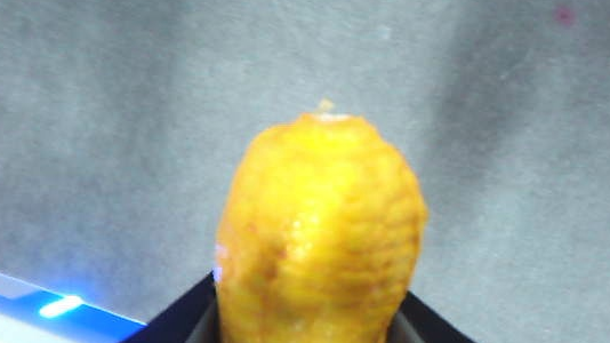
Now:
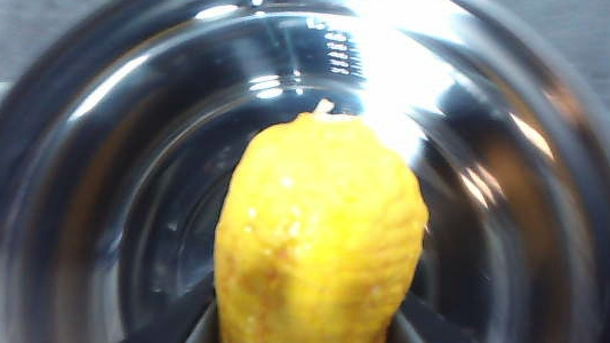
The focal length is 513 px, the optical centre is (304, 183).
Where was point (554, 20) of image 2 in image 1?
out of view
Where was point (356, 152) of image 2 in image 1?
moved
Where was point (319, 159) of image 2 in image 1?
moved
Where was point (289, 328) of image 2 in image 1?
moved
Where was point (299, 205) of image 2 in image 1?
moved
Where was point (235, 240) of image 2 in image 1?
moved
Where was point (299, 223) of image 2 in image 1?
moved
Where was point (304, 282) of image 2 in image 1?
moved
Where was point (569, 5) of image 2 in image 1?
out of view
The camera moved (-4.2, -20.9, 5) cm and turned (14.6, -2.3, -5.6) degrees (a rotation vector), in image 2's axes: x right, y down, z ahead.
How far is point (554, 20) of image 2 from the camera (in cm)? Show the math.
Same point in image 1: out of view, so can't triangulate
Depth by eye ≈ 31.3 cm
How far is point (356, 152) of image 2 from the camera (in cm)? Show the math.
Same point in image 1: it moved, so can't triangulate
Depth by eye ≈ 9.8 cm
